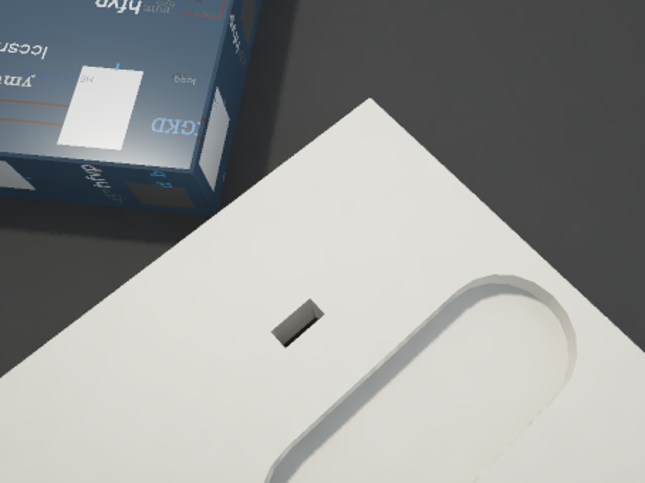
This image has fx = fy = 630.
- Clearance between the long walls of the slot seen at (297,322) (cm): 0.6
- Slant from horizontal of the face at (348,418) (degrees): 0
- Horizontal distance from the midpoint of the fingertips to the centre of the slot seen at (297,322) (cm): 4.9
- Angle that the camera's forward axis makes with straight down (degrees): 22
